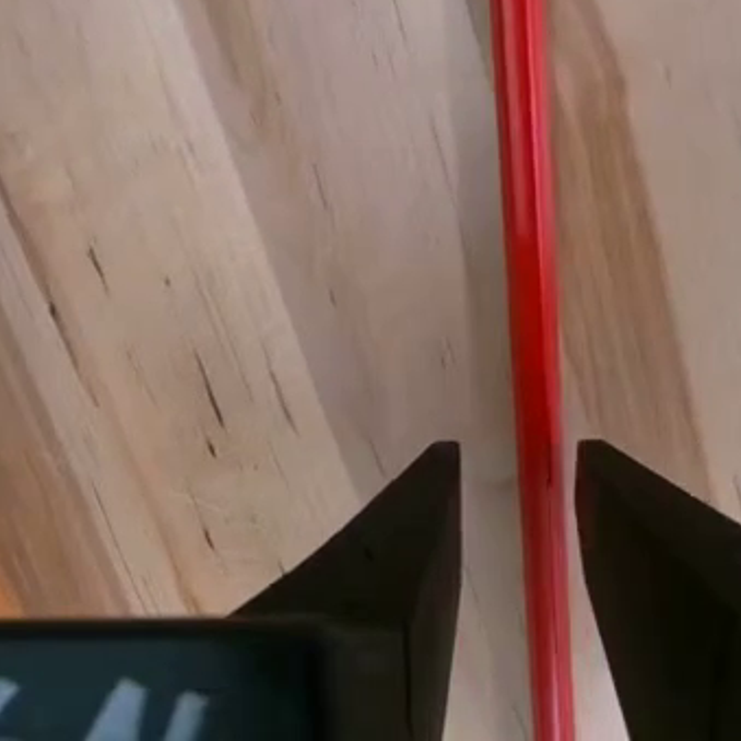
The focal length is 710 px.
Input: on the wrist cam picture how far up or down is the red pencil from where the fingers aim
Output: Up: 1.8 inches.
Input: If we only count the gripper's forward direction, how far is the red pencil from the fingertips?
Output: ~0.4 inches.
